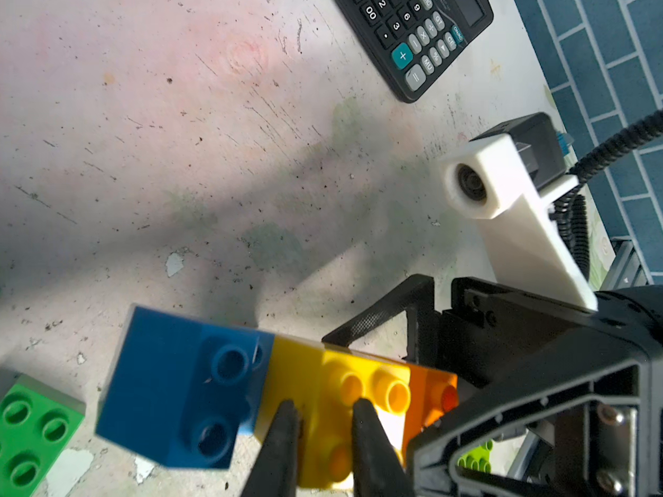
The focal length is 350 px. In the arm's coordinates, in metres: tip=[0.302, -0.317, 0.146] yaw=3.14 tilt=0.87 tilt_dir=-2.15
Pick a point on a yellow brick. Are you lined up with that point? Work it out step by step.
Yellow brick: at (324, 389)
Going straight down, the gripper lands at: (325, 404)
Offset right in the image ≈ -0.003 m
Offset up in the image ≈ 0.005 m
Image right, in the arm's axes = (cos(yaw), sin(yaw)) = (cos(3.14), sin(3.14)) = (-1.000, 0.002)
Image up, in the arm's axes = (-sin(yaw), cos(yaw)) = (-0.002, -1.000)
Move = offset right * image right + offset up * image up = -0.003 * (-1.000, 0.002) + 0.005 * (-0.002, -1.000) = (0.003, -0.005) m
Target = tip + move = (0.302, -0.317) + (0.003, -0.005) = (0.305, -0.322) m
Length of the move = sqrt(0.003^2 + (-0.005)^2) = 0.006 m
Lined up (within 0.02 m)? 0.006 < 0.02, so yes
